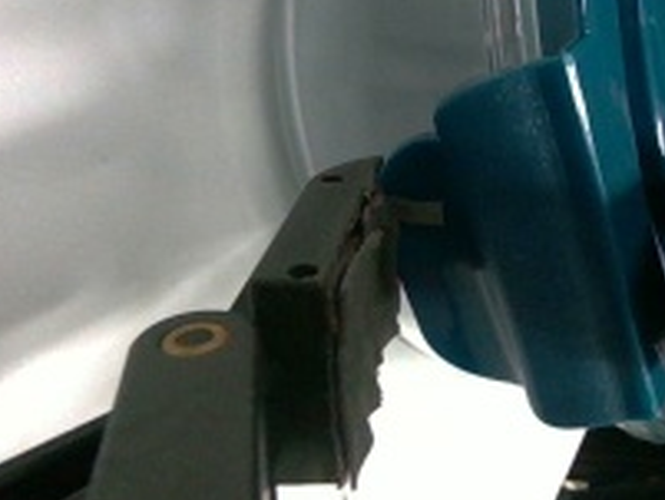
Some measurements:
Of the spot at pixel (441, 432) and the spot at pixel (504, 177), the camera is closer to the spot at pixel (504, 177).
The camera's distance to the spot at pixel (597, 153) comes out to 82 mm.
As the crow flies, the spot at pixel (504, 177) to the spot at pixel (441, 432) is 98 mm.
The direct distance between the spot at pixel (547, 107) and the spot at pixel (597, 153) works out to 8 mm.
The spot at pixel (133, 332) lies at roughly 113 mm from the camera.
